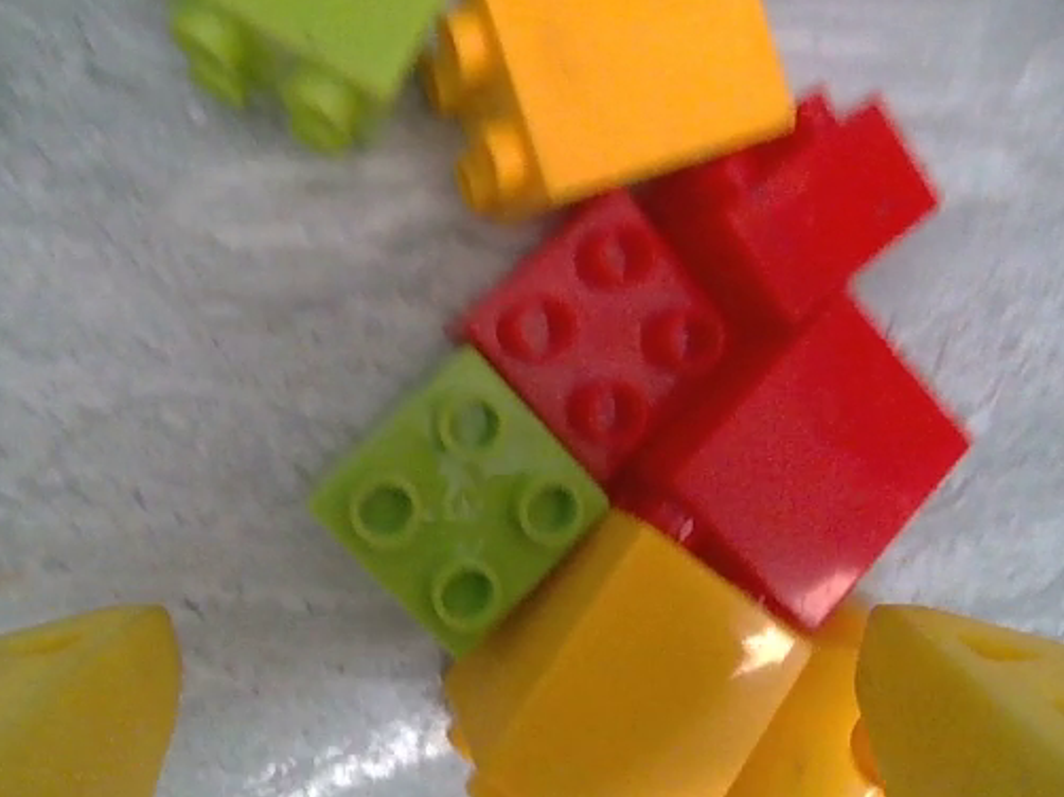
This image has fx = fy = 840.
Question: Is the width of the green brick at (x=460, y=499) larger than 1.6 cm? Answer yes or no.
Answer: Yes

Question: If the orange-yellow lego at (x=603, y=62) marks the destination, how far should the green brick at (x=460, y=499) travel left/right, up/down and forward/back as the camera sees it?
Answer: Right 1.9 cm / up 5.8 cm / back 0.6 cm

